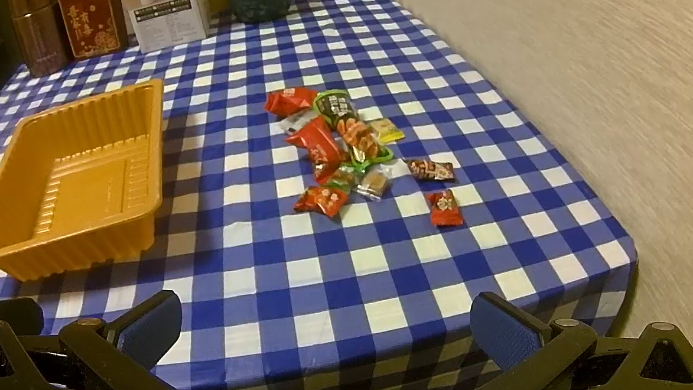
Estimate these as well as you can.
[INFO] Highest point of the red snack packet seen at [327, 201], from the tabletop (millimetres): 18
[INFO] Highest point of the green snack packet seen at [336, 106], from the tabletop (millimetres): 38
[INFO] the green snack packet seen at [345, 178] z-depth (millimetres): 431
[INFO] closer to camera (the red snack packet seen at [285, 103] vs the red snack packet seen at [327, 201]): red snack packet seen at [327, 201]
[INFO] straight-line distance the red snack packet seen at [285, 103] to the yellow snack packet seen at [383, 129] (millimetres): 130
